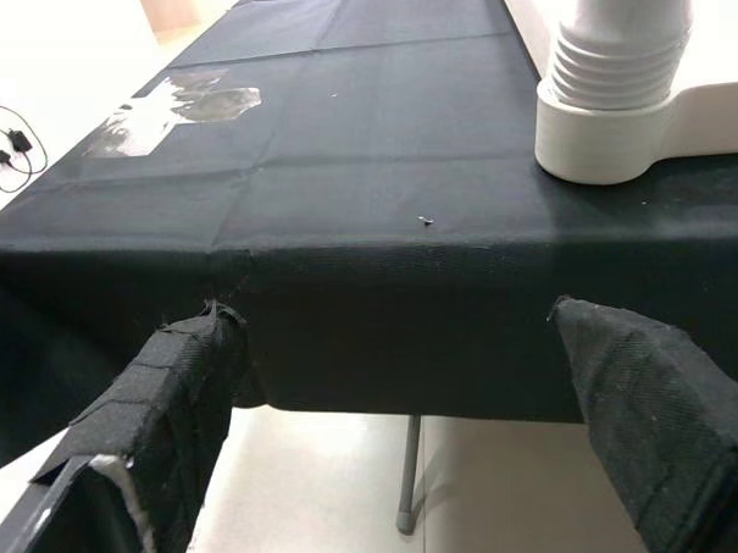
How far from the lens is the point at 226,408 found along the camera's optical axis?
92 millimetres

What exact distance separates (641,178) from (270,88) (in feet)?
0.942

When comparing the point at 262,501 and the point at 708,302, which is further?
the point at 262,501

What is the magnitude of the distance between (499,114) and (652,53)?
114 millimetres

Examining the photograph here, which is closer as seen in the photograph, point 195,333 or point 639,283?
point 195,333

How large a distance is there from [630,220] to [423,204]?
0.304 ft

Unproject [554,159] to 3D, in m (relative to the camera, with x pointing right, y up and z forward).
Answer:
(0.091, 0.057, 0.242)

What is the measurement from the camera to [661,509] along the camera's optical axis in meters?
0.071

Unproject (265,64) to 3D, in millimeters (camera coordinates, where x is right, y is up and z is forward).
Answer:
(-94, 191, 445)

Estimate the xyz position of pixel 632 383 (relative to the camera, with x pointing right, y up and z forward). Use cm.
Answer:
(4.2, -1.7, 7.8)

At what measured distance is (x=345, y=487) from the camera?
34.13 inches

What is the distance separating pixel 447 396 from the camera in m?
0.262

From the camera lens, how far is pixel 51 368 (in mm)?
293

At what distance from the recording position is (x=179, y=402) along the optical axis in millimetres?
72

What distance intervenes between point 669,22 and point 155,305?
0.271m

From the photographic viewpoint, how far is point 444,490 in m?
0.828

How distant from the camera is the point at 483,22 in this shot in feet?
1.454

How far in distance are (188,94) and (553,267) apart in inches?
13.37

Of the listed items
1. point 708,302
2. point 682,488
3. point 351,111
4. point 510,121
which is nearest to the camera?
point 682,488

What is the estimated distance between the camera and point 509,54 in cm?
38.2

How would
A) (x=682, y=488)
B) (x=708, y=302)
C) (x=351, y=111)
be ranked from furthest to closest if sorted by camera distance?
(x=351, y=111), (x=708, y=302), (x=682, y=488)

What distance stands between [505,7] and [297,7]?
0.817 feet

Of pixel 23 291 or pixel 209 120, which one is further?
pixel 209 120
